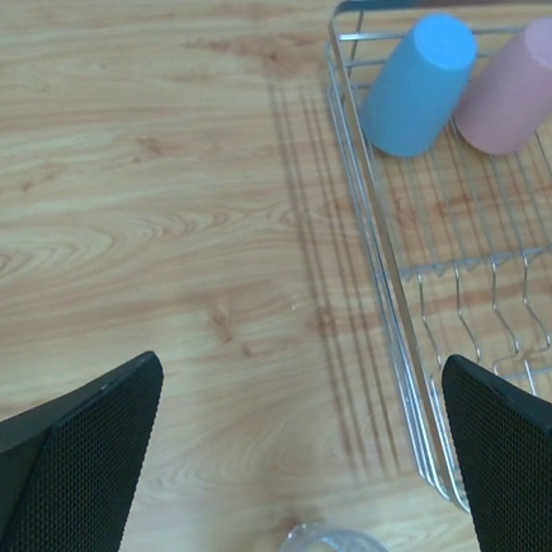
The pink cup at (518, 92) would fall on which page of a book spread, right or left, if the image is printed mirrored?
(a) right
(b) left
b
A tray lid slides in from the camera's right side. Which is hidden last: the blue cup at (414, 95) or the pink cup at (518, 92)?
(a) the pink cup
(b) the blue cup
b
